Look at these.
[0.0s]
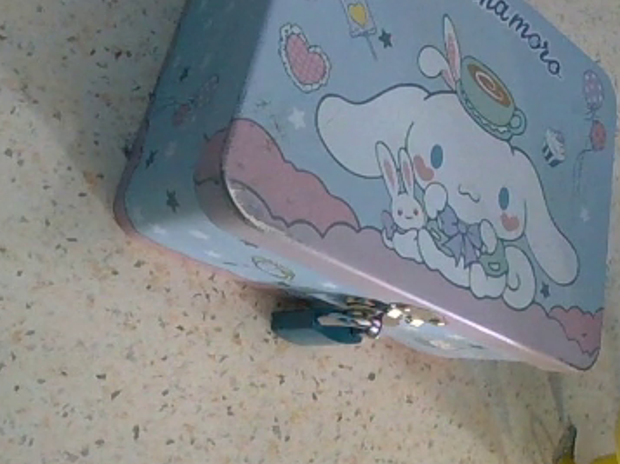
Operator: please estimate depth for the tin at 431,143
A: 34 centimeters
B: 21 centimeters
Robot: B: 21 centimeters
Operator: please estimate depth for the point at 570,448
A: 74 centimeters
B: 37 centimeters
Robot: B: 37 centimeters
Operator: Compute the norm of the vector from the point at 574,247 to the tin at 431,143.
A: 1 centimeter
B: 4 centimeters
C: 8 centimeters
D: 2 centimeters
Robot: C: 8 centimeters
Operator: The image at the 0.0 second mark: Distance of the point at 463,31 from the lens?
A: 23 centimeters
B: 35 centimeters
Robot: A: 23 centimeters
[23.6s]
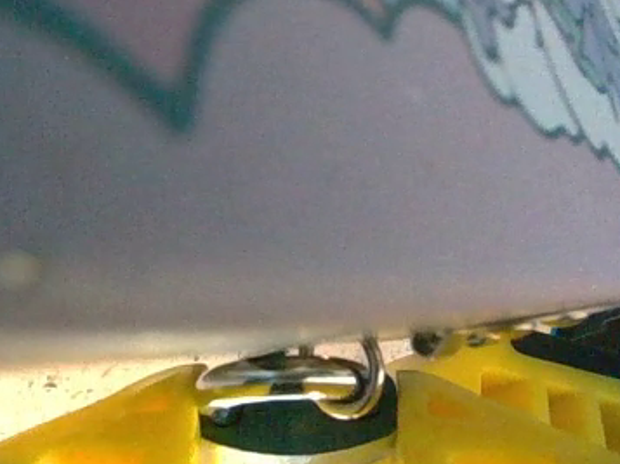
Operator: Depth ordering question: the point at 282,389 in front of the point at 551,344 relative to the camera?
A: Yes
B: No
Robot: A: Yes
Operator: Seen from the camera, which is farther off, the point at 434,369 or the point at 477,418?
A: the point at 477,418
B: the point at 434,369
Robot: B: the point at 434,369
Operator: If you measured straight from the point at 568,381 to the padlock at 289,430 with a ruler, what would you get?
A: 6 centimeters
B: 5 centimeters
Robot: A: 6 centimeters
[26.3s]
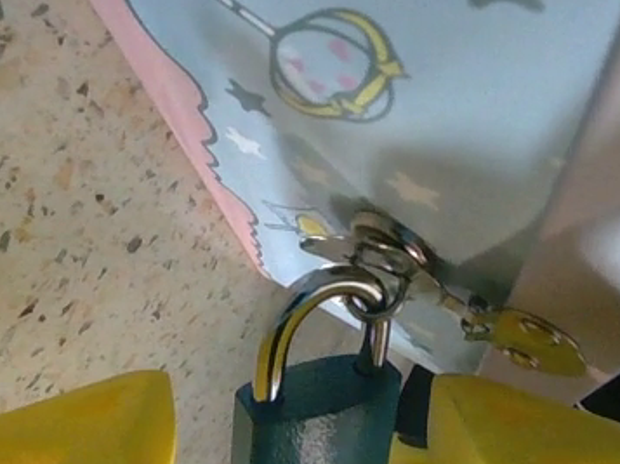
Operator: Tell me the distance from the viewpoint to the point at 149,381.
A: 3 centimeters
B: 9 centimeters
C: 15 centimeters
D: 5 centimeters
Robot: B: 9 centimeters
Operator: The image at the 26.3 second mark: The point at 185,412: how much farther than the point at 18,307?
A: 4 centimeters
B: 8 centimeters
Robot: B: 8 centimeters
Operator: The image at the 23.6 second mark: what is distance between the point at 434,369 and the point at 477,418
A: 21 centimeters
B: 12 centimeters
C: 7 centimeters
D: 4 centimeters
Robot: D: 4 centimeters
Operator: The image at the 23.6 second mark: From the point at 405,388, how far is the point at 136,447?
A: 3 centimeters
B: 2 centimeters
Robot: A: 3 centimeters
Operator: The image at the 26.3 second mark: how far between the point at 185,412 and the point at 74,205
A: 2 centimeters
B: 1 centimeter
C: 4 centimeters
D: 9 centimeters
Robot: D: 9 centimeters
